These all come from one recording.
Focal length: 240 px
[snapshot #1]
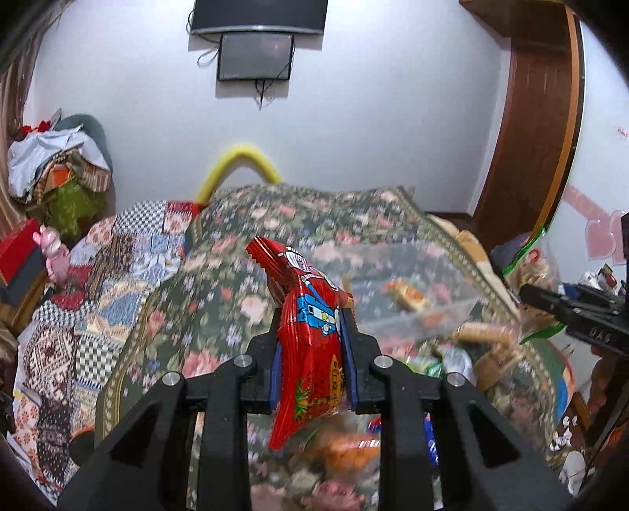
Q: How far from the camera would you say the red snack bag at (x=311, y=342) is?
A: Looks like 8.2 cm.
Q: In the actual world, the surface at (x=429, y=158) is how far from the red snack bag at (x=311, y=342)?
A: About 196.5 cm, straight-line.
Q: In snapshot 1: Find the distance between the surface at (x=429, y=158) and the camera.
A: 164.4 cm.
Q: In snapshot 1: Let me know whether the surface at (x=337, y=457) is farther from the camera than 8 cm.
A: Yes
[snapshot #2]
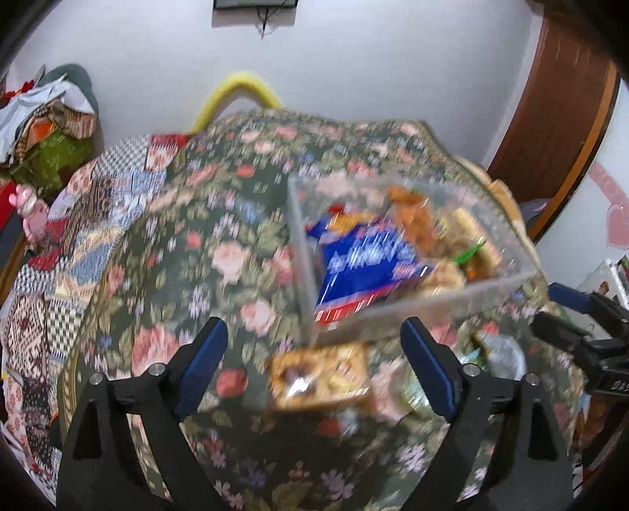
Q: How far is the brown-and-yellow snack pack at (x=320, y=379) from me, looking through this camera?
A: Roughly 15.3 cm from the viewpoint.
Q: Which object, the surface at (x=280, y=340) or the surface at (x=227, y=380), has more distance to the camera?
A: The surface at (x=280, y=340) sits farther back.
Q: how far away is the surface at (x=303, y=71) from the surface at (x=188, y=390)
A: 140.5 cm
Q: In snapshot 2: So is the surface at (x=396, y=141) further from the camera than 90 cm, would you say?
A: No
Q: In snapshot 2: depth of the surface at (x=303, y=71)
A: Looks like 102.7 cm.
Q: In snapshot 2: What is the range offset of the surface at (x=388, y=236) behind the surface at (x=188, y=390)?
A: by 10.1 cm
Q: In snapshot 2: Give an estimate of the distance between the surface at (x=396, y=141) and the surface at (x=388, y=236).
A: ~43.5 cm
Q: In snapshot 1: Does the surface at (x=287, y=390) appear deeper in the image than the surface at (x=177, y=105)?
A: No
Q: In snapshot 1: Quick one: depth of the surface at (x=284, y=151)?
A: I'd estimate 136.4 cm.
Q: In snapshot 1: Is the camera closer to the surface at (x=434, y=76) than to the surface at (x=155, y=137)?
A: No
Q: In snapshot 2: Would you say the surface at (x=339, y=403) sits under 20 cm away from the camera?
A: Yes
